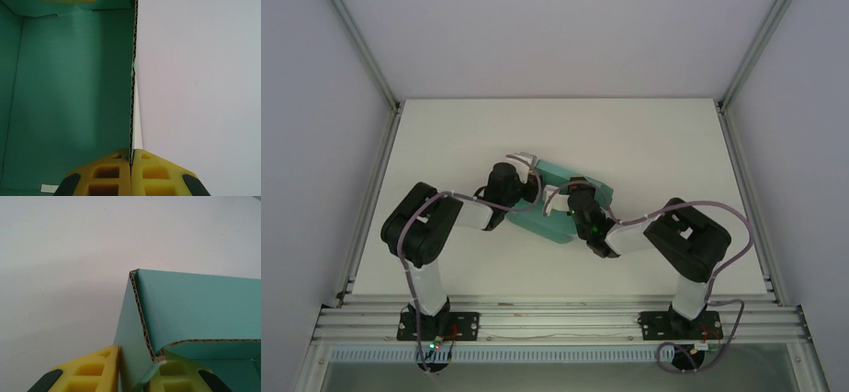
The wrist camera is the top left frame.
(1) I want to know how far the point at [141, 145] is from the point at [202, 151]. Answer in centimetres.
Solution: 20.4 centimeters.
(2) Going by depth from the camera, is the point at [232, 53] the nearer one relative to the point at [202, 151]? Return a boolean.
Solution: True
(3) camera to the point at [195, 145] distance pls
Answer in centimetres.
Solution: 53.2 centimeters.
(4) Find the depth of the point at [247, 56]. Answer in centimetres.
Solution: 40.6 centimeters.
